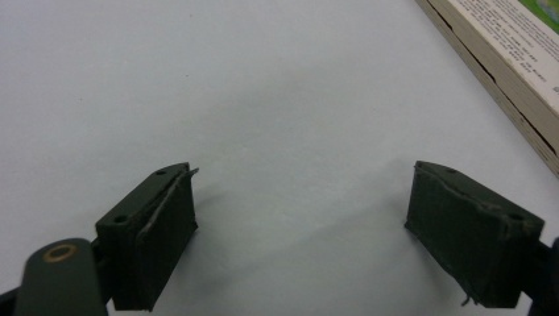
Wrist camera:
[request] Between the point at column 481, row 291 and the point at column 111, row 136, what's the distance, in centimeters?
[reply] They're about 13.1 cm apart.
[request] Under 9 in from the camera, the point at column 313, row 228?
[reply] Yes.
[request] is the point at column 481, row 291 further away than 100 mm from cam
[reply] No.
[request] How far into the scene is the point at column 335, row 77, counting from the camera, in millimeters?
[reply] Its depth is about 130 mm.
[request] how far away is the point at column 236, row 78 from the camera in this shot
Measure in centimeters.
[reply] About 12.9 cm from the camera.
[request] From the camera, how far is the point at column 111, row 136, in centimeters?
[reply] Approximately 11.6 cm.
